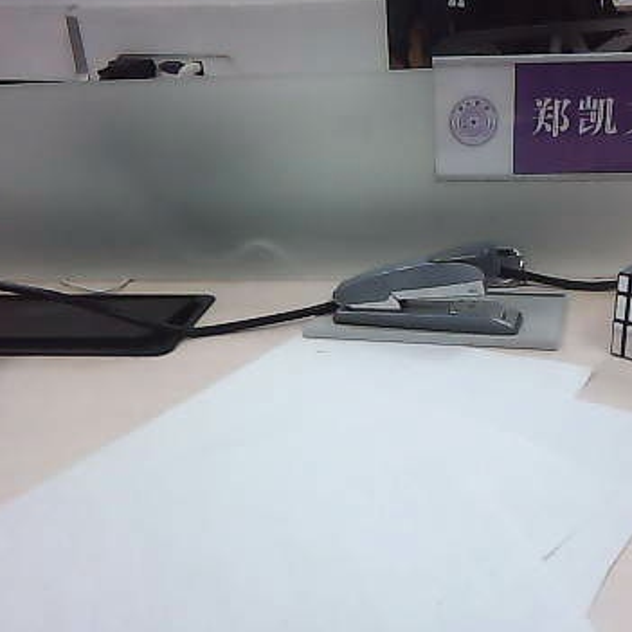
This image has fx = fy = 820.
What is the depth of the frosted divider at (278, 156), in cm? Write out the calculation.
Actual span ≈ 15.8 cm
Edges: (277, 78), (280, 276)
Apparent span = √((280 - 277)² + (276 - 78)²) = 198 px
Distance from the camera = focal length × actual span / apparent span = 820 × 15.8 / 198 = 65.4 cm
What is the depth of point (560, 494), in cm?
39.8
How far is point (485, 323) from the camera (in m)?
0.560
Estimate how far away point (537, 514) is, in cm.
38.5
